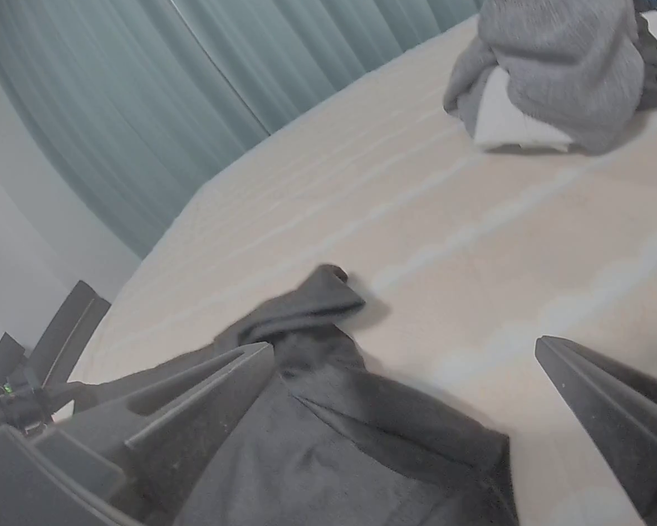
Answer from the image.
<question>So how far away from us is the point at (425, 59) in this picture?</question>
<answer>56.2cm.</answer>
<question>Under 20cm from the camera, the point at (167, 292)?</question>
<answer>No.</answer>
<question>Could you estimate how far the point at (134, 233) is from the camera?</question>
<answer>215.3cm.</answer>
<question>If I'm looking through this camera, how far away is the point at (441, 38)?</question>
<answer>68.0cm.</answer>
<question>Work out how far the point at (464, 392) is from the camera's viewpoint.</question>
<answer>11.8cm.</answer>
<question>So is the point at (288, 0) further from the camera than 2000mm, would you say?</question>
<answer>No.</answer>
